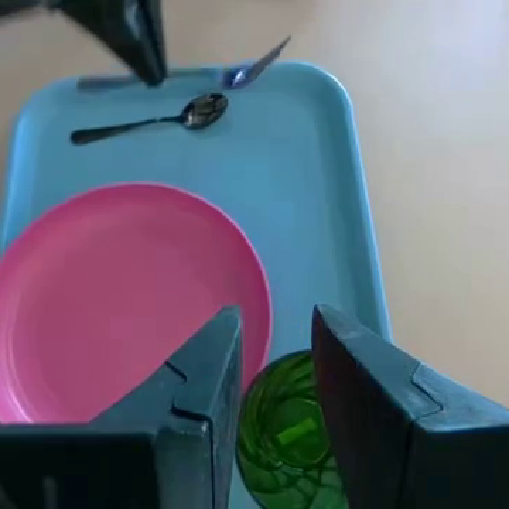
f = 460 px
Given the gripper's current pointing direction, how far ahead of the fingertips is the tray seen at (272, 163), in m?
That'd be 0.378 m.
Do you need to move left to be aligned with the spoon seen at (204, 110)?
yes
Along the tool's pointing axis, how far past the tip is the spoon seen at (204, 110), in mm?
About 412 mm.
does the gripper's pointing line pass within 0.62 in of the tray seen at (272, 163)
no
